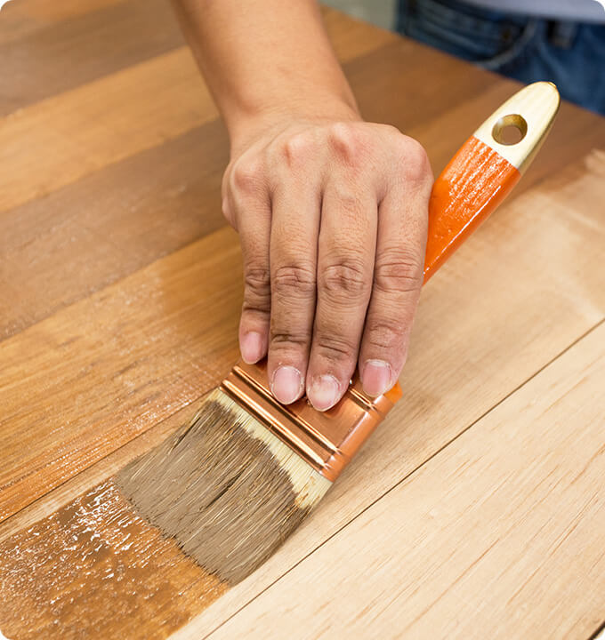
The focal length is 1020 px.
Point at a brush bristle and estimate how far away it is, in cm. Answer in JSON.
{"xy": [223, 489], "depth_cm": 37.3}
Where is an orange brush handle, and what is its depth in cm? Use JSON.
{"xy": [486, 175], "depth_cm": 37.7}
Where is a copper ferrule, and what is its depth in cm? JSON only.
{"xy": [310, 422], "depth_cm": 37.4}
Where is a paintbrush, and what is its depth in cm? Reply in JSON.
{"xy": [298, 442], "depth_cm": 37.3}
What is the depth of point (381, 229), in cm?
38.1
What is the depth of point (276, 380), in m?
0.376
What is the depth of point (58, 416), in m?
0.395
